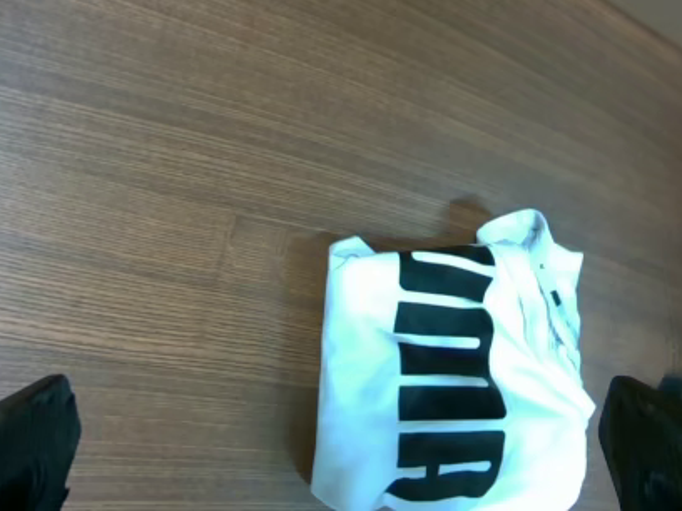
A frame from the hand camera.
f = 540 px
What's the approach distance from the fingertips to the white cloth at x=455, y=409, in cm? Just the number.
19
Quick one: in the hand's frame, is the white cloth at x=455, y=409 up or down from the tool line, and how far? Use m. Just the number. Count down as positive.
+0.20
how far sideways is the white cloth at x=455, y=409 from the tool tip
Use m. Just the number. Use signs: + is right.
+0.07
